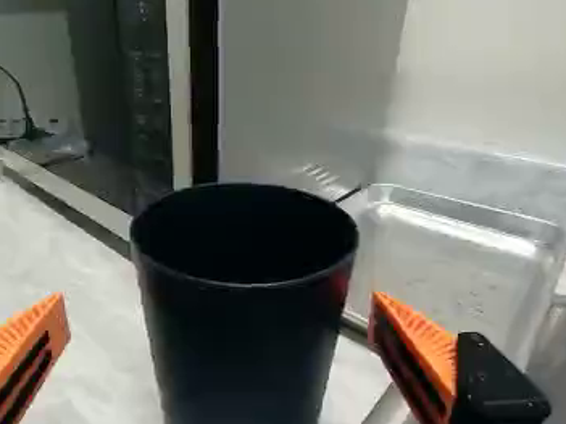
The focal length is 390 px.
Along the camera's viewing axis, the spot at x=197, y=41 is 26.2 cm out.
The direct distance between the microwave located at x=313, y=26 and the black cup located at x=241, y=371 works out to 33.1 cm.
In this image, the depth of the shallow metal tray located at x=466, y=258 is roughly 49.4 cm.
The 3D distance between the spot at x=197, y=41 and the shallow metal tray located at x=466, y=258 comes to 39.6 cm.
The z-distance from the camera to the microwave located at x=313, y=26 is 36.8 cm.
In this photo, of the black cup located at x=241, y=371 and the spot at x=155, y=253, the one closer to the camera is the black cup located at x=241, y=371.
From where the picture was taken, the spot at x=192, y=297 is about 11.6 cm away.
